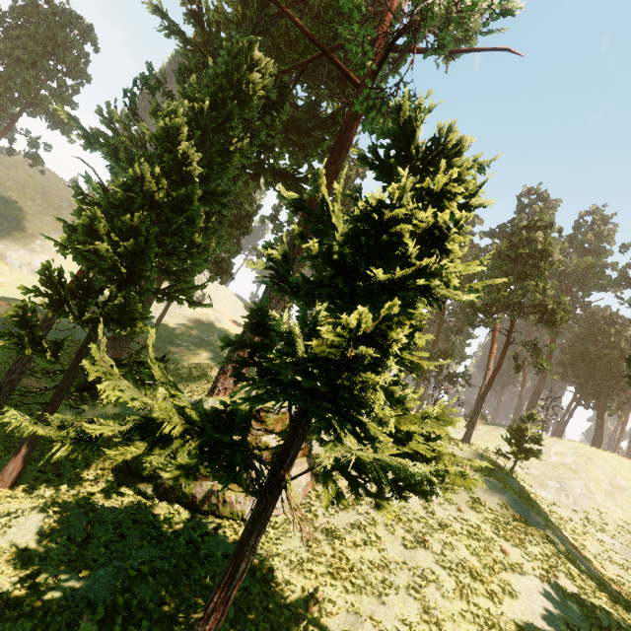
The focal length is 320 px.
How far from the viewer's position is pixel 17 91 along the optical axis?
45.3 meters

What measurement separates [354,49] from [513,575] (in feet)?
76.0

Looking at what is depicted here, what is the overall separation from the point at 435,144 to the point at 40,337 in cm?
1677

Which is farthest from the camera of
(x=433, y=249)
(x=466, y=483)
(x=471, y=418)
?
(x=471, y=418)

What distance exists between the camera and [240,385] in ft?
15.8

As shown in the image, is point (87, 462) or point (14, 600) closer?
point (14, 600)

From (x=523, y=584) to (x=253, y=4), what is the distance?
126 ft

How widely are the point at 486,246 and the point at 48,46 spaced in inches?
2748

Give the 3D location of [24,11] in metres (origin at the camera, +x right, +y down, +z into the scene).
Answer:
(-41.99, -43.83, 45.47)

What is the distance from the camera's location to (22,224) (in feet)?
176

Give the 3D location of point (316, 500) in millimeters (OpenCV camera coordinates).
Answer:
(75, 9343, 15945)

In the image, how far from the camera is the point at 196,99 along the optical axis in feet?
52.7

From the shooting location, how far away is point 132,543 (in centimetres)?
1200

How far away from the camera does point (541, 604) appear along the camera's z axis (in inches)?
490

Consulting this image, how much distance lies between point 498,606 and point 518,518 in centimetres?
631

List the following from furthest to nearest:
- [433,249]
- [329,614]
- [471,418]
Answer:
1. [471,418]
2. [329,614]
3. [433,249]

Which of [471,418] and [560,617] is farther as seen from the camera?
[471,418]

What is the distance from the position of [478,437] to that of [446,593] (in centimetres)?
2792

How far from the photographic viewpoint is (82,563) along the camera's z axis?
35.6 feet

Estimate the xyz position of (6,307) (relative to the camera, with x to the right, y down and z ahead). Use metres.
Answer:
(-28.35, -0.77, 28.94)

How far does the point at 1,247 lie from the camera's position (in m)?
47.0

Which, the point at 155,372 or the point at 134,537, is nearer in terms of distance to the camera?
the point at 155,372

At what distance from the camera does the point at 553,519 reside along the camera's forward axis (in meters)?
24.2
